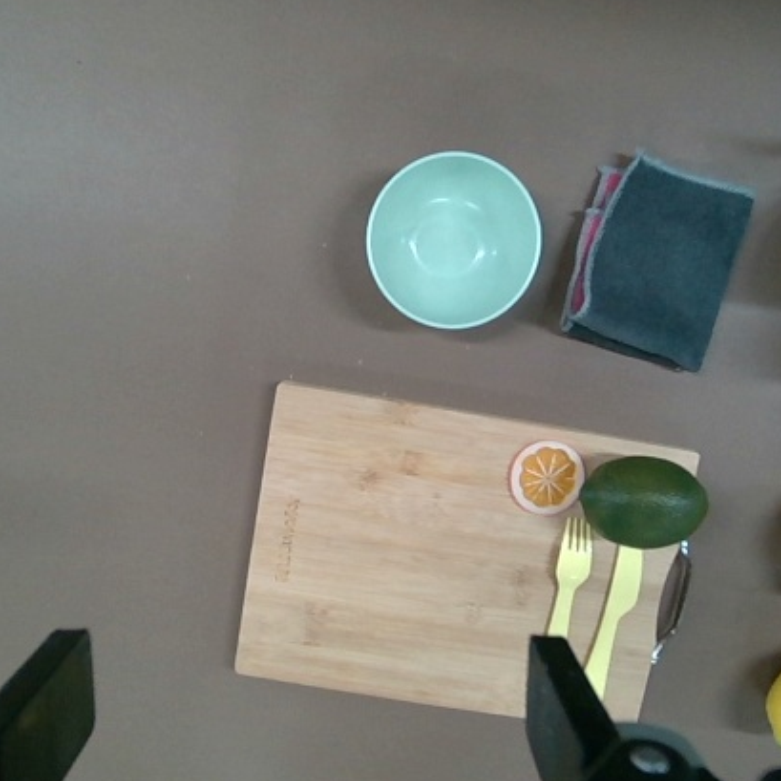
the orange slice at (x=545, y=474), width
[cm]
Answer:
about 5.5 cm
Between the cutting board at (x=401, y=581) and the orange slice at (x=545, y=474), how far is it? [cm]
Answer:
about 13.9 cm
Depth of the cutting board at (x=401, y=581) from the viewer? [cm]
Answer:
about 57.9 cm
